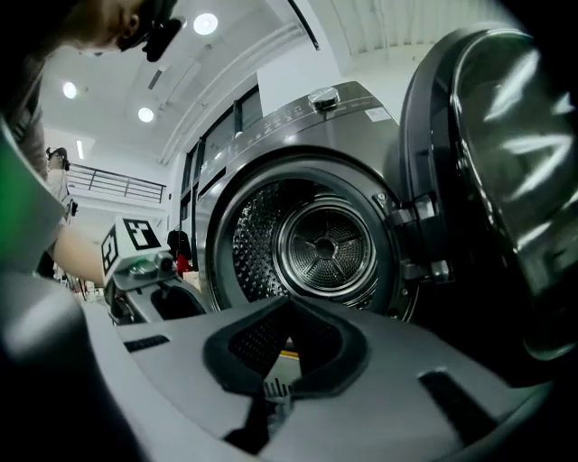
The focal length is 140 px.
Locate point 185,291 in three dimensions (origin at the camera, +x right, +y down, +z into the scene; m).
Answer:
(-0.153, 0.094, 0.163)

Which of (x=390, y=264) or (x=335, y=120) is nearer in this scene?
(x=390, y=264)

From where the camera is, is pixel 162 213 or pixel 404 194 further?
pixel 162 213

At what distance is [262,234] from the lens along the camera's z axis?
2.255ft

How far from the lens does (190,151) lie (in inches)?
146.36

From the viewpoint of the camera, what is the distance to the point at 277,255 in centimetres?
74.5

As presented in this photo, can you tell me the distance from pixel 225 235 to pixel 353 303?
0.598 m

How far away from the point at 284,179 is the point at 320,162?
2.97 inches

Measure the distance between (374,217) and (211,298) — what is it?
0.440m

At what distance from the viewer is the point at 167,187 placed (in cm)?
356.2

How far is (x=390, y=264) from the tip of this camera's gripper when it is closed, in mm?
164

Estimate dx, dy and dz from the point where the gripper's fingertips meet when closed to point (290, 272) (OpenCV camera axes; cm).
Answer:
(1.6, 18.5, 62.1)

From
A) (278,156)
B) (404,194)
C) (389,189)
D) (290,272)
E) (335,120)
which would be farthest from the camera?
(290,272)

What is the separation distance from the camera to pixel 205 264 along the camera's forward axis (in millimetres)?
355

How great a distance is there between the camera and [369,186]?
7.33 inches

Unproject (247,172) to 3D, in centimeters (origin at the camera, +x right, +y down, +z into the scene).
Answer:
(-9.8, -13.2, 29.9)

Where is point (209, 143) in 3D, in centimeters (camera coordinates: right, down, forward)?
(-226.9, -247.8, 322.5)

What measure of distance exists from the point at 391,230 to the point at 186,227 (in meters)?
4.163

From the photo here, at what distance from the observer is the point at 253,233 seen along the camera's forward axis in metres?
0.643

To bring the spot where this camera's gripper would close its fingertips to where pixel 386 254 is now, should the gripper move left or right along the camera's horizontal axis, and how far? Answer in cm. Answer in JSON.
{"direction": "right", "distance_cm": 14.7}

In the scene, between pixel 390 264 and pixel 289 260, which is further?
pixel 289 260

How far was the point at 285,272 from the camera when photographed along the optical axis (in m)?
0.728

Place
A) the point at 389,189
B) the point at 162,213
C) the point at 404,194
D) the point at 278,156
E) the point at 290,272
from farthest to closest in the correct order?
1. the point at 162,213
2. the point at 290,272
3. the point at 278,156
4. the point at 389,189
5. the point at 404,194

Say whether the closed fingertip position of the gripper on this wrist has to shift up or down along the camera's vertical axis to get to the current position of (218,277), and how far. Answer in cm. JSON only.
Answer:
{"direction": "down", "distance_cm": 8.3}

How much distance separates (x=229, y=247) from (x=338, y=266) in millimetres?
504

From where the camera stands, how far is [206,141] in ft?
11.094

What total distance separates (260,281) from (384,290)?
54.8 cm
